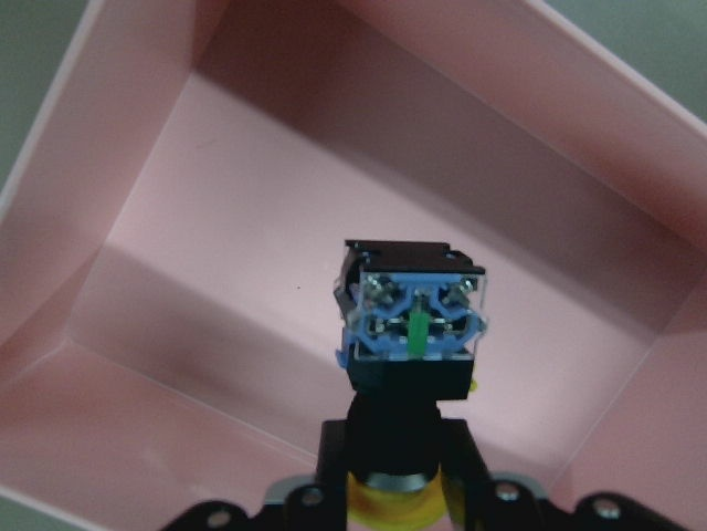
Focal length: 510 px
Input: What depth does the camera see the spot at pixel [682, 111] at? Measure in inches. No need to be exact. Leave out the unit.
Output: 6
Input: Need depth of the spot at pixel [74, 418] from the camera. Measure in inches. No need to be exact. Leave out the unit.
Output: 9
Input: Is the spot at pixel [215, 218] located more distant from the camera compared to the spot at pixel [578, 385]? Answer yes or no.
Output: no
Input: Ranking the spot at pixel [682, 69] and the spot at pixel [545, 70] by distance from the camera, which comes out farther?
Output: spot at pixel [682, 69]
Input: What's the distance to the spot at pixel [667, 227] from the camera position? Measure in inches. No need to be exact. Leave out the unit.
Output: 11
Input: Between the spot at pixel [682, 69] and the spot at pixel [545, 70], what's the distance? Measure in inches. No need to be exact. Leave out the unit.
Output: 5
